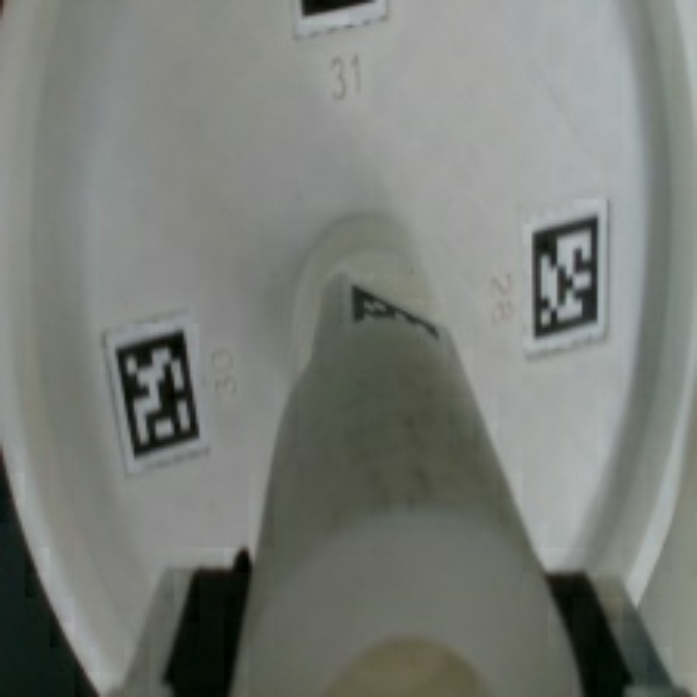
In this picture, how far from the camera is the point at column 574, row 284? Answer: 0.15 m
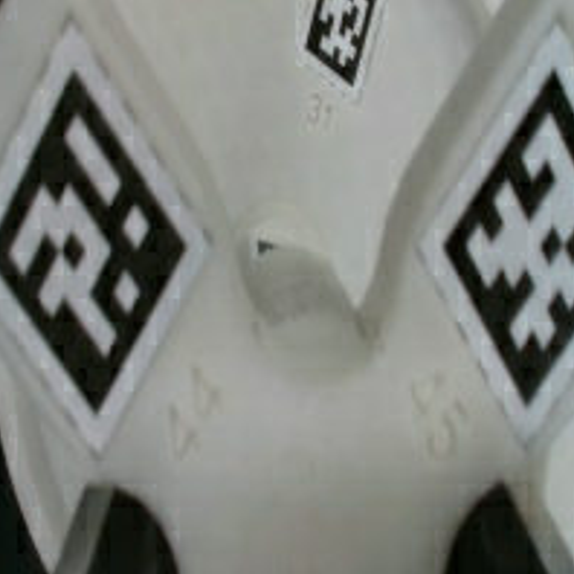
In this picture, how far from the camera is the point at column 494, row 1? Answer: 0.16 m
